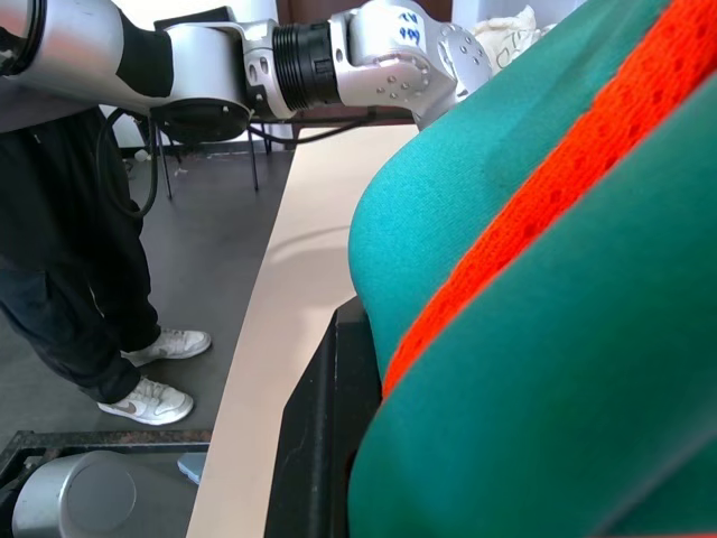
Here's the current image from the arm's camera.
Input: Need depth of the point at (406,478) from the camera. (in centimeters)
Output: 5.7 centimeters from the camera.
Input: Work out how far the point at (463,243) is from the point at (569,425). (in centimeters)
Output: Best guess: 2.9 centimeters.
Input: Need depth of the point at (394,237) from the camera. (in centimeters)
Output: The camera is 7.3 centimeters from the point at (394,237).
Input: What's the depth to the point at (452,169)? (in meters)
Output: That's 0.072 meters.
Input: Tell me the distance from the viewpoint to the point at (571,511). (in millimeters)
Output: Its depth is about 48 millimeters.
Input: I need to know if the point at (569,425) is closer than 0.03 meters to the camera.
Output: no
